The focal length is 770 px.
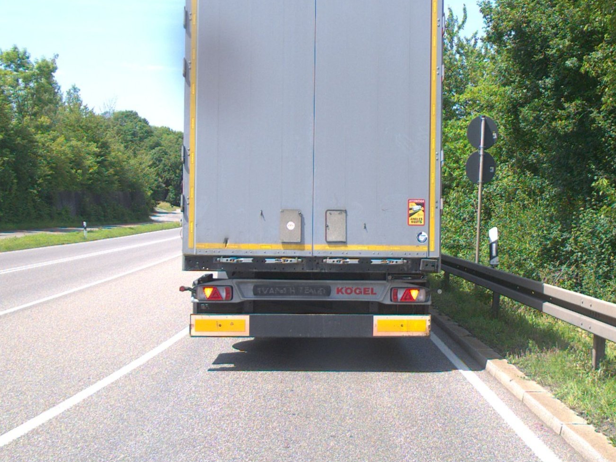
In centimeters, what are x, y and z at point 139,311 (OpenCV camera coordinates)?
(-266, 120, 1224)

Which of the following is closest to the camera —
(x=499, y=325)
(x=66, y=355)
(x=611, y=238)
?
(x=66, y=355)

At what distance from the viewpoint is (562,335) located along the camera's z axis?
364 inches

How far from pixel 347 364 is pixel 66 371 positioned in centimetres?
278

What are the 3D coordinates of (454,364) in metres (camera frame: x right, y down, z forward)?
(1.51, 1.31, 7.85)

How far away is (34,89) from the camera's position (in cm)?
6505

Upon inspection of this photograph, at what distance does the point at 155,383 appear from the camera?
7027 millimetres

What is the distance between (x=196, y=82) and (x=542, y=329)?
17.4ft

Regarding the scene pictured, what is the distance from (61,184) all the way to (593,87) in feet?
203

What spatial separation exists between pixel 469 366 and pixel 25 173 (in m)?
56.8

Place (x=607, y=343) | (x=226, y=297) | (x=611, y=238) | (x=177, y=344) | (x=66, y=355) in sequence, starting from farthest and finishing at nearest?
1. (x=611, y=238)
2. (x=177, y=344)
3. (x=66, y=355)
4. (x=226, y=297)
5. (x=607, y=343)

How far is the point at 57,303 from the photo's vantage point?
1315cm

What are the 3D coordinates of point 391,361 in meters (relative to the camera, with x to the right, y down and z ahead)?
(0.86, 1.28, 7.88)

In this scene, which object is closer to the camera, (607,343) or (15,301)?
(607,343)

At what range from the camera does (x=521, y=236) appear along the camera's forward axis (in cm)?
1493

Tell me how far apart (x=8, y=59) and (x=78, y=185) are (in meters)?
14.0

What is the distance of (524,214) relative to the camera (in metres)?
17.5

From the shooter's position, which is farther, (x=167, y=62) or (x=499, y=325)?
(x=499, y=325)

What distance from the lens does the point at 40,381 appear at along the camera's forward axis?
713 cm

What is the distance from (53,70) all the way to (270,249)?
207 feet

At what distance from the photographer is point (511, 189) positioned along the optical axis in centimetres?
1931

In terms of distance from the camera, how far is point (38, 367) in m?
7.76

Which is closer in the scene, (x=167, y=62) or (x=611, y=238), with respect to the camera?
(x=167, y=62)
